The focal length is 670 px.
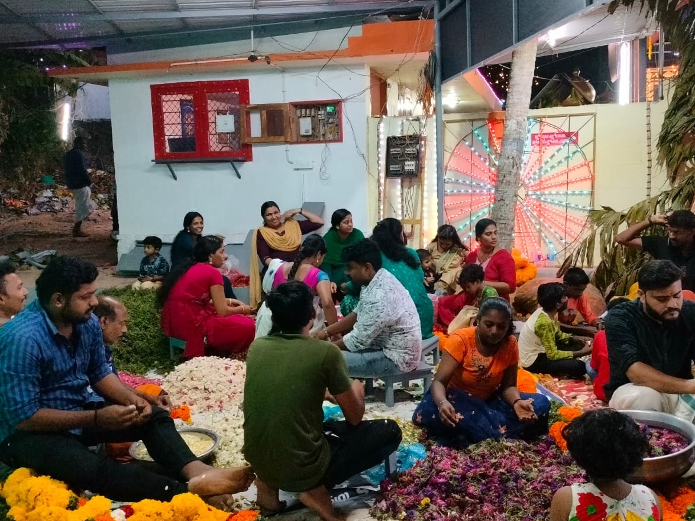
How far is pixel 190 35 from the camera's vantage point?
37.8 feet

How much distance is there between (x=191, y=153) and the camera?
38.3 ft

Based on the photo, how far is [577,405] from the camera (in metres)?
5.10

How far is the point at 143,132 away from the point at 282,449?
9514mm

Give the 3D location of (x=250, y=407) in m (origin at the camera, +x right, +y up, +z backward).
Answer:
(-0.50, -0.76, -3.54)

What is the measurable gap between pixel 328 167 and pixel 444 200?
2.03 metres

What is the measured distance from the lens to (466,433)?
13.8 ft

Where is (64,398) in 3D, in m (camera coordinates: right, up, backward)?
(-1.58, -0.77, -3.87)

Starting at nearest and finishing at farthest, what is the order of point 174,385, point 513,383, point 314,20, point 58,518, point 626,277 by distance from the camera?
point 58,518
point 513,383
point 174,385
point 626,277
point 314,20

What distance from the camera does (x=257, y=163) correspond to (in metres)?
11.5

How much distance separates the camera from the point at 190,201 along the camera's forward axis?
11832 millimetres

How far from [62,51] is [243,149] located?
7.17 metres

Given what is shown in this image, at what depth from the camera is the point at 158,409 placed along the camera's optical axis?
4082mm

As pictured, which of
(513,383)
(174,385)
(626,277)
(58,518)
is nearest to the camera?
(58,518)

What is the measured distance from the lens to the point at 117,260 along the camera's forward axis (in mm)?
12534

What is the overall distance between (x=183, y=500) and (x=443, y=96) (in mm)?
11286

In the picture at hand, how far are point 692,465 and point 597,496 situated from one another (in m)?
1.31

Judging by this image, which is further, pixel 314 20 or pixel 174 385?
pixel 314 20

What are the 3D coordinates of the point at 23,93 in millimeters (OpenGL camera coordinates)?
(-8250, 4260, -17377)

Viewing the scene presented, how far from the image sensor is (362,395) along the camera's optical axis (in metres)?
3.66

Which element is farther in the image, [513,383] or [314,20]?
[314,20]

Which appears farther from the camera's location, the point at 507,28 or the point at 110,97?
the point at 110,97

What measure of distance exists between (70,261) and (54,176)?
61.6 ft
